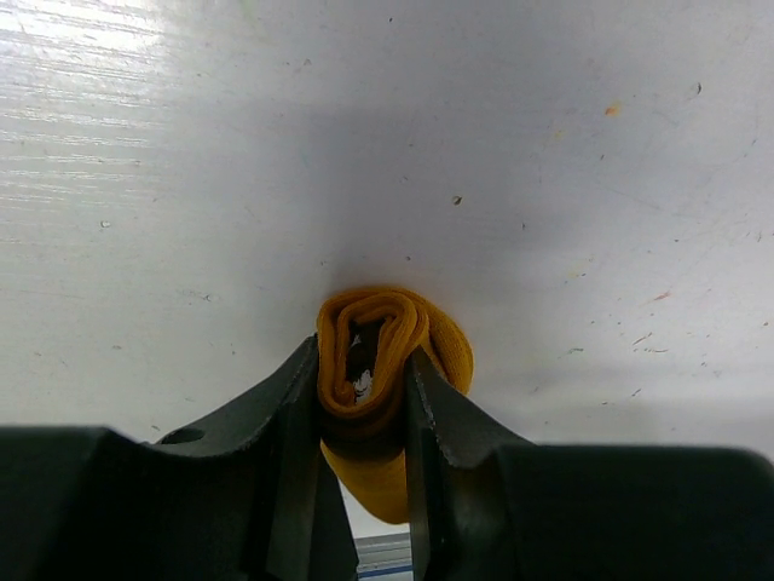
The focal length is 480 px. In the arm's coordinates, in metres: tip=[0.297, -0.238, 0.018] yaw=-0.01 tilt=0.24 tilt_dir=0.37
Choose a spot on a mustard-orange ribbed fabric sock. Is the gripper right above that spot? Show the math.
Mustard-orange ribbed fabric sock: pixel (369, 471)
Going straight down, the gripper lands at: (366, 349)
Offset right in the image ≈ -0.005 m
Offset up in the image ≈ -0.022 m
Image right, in the arm's axes = (cos(yaw), sin(yaw)) = (cos(-0.01), sin(-0.01)) = (1.000, -0.010)
Image up, in the arm's axes = (-sin(yaw), cos(yaw)) = (0.010, 1.000)
Move = offset right × image right + offset up × image up = -0.005 × (1.000, -0.010) + (-0.022) × (0.010, 1.000) = (-0.005, -0.022) m
Goal = tip + move = (0.297, -0.238) + (-0.005, -0.022) = (0.292, -0.260) m
Length of the move = √((-0.005)² + (-0.022)²) = 0.023 m
Lined up (within 0.02 m)? 0.023 ≥ 0.02, so no
